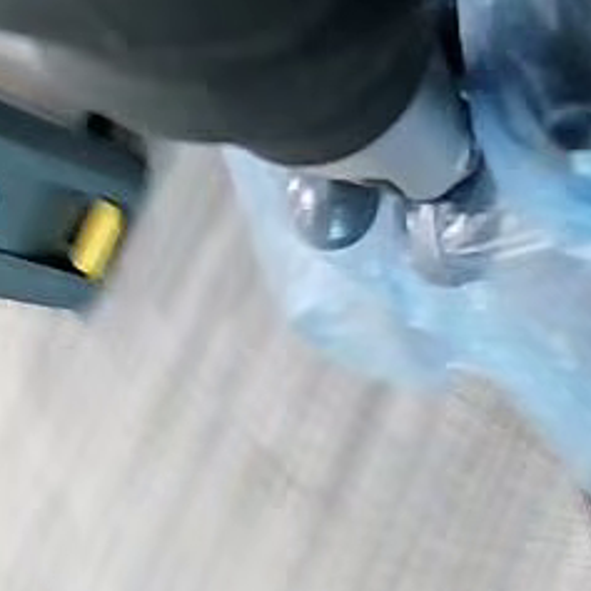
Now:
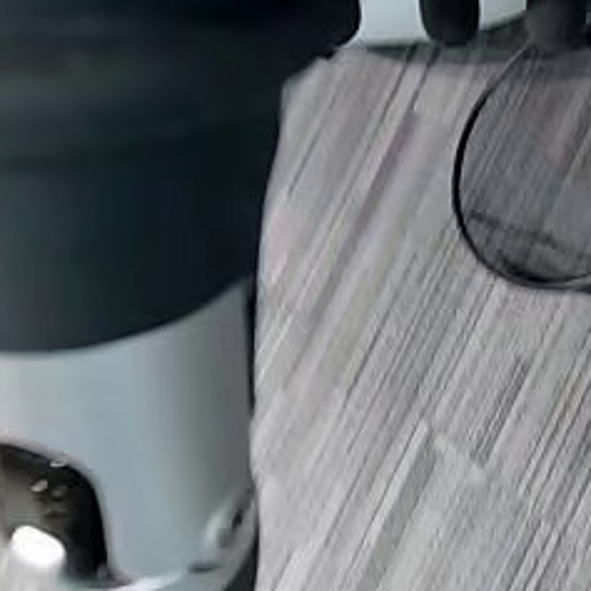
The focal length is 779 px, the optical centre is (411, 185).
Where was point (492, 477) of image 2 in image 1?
out of view
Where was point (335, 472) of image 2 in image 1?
out of view
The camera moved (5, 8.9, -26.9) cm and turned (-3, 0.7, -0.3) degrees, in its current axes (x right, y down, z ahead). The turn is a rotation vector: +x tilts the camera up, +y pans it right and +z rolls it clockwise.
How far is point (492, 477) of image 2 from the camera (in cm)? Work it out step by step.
Match in image 1: out of view, so can't triangulate
Depth ~ 78.2 cm
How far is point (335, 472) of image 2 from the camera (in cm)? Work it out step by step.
Match in image 1: out of view, so can't triangulate
Depth ~ 91.4 cm
